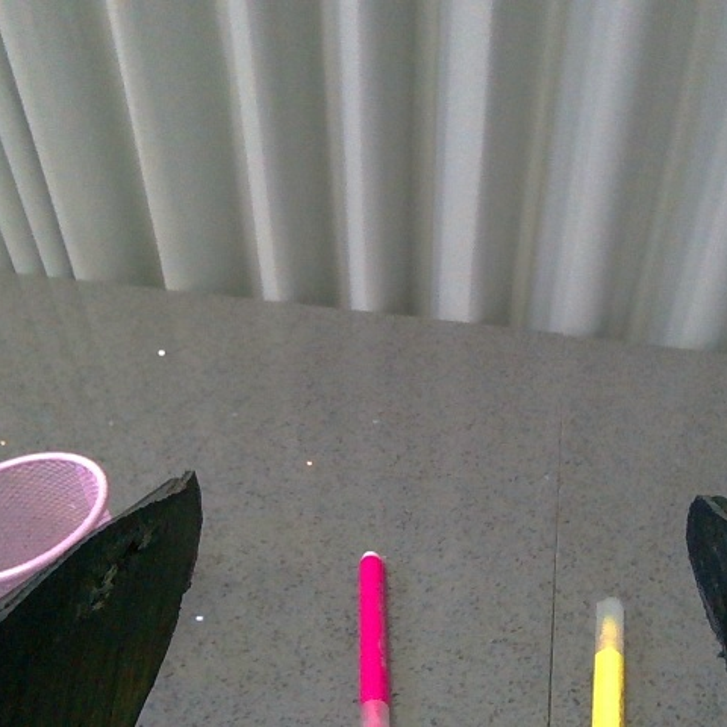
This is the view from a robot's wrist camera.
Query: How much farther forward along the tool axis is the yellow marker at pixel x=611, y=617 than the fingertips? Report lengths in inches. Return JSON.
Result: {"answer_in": 6.2}
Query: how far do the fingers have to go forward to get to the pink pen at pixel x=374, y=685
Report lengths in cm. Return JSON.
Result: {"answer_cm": 11.5}
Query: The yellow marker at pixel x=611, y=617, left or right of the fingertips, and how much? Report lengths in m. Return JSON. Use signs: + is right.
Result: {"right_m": 0.118}
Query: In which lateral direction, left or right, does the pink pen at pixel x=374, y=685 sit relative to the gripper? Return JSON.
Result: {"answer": "left"}
